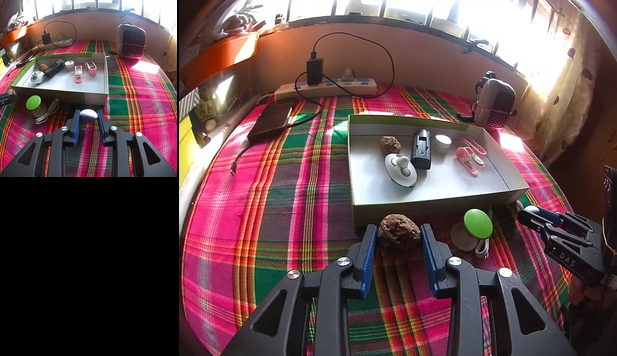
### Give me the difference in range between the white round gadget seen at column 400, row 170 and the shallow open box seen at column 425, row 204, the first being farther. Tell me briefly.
Depth difference is 36 millimeters.

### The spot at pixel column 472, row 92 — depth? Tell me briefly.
Around 522 millimeters.

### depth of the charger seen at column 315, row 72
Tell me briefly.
It's roughly 294 millimeters from the lens.

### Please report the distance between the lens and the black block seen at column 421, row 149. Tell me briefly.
The depth is 210 millimeters.

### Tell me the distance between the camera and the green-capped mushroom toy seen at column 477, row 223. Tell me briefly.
Its depth is about 142 millimeters.

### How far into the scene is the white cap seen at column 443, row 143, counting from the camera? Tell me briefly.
Depth: 237 millimeters.

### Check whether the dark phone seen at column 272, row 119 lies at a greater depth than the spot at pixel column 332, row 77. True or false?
False.

